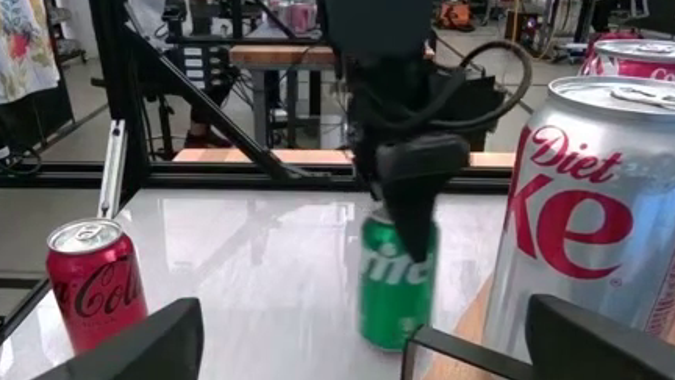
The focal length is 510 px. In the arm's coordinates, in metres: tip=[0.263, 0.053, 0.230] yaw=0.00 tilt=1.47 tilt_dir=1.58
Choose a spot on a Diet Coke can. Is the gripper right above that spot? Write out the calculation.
Diet Coke can: at (627, 158)
Spot straight below the gripper: below the picture
Gap right in the picture ≈ 0.078 m
Gap up in the picture ≈ 0.053 m
Picture right, in the arm's axes = (cos(yaw), sin(yaw)) = (cos(0.00), sin(0.00)) = (1.000, 0.000)
Picture up, in the arm's axes = (-sin(yaw), cos(yaw)) = (0.000, 1.000)
Move = gap right × picture right + gap up × picture up = 0.078 × (1.000, 0.000) + 0.053 × (0.000, 1.000) = (0.078, 0.053) m
New position = tip + move = (0.263, 0.053) + (0.078, 0.053) = (0.341, 0.106) m
Distance to move = √(0.078² + 0.053²) = 0.094 m
Lined up (within 0.02 m)? 0.094 ≥ 0.02, so no
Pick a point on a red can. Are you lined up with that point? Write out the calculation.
Red can: at (92, 266)
Spot straight below the gripper: below the picture
Gap right in the picture ≈ -0.188 m
Gap up in the picture ≈ 0.243 m
Picture right, in the arm's axes = (cos(yaw), sin(yaw)) = (cos(0.00), sin(0.00)) = (1.000, 0.000)
Picture up, in the arm's axes = (-sin(yaw), cos(yaw)) = (0.000, 1.000)
Move = gap right × picture right + gap up × picture up = -0.188 × (1.000, 0.000) + 0.243 × (0.000, 1.000) = (-0.188, 0.243) m
New position = tip + move = (0.263, 0.053) + (-0.188, 0.243) = (0.075, 0.296) m
Distance to move = √((-0.188)² + 0.243²) = 0.307 m
Lined up (within 0.02 m)? 0.307 ≥ 0.02, so no
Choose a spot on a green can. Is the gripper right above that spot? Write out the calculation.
Green can: at (394, 280)
Spot straight below the gripper: below the picture
Gap right in the picture ≈ 0.044 m
Gap up in the picture ≈ 0.260 m
Picture right, in the arm's axes = (cos(yaw), sin(yaw)) = (cos(0.00), sin(0.00)) = (1.000, 0.000)
Picture up, in the arm's axes = (-sin(yaw), cos(yaw)) = (0.000, 1.000)
Move = gap right × picture right + gap up × picture up = 0.044 × (1.000, 0.000) + 0.260 × (0.000, 1.000) = (0.044, 0.260) m
New position = tip + move = (0.263, 0.053) + (0.044, 0.260) = (0.307, 0.313) m
Distance to move = √(0.044² + 0.260²) = 0.264 m
Lined up (within 0.02 m)? 0.264 ≥ 0.02, so no
